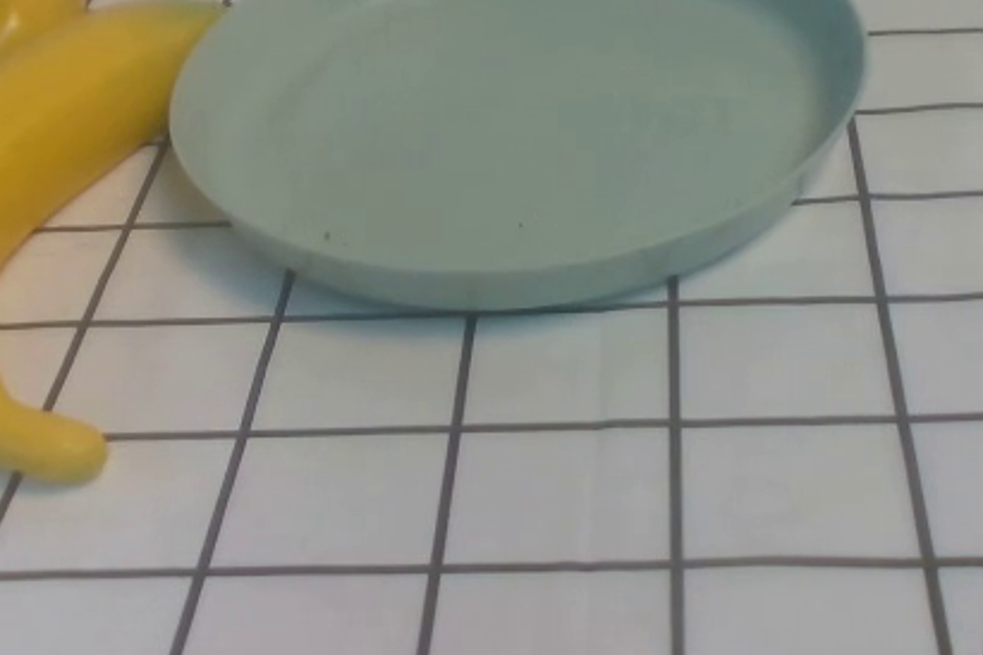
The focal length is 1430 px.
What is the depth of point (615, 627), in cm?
27.5
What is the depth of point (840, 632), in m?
0.27
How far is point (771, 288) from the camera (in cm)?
34.6
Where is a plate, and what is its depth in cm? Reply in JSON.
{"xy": [534, 103], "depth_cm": 40.5}
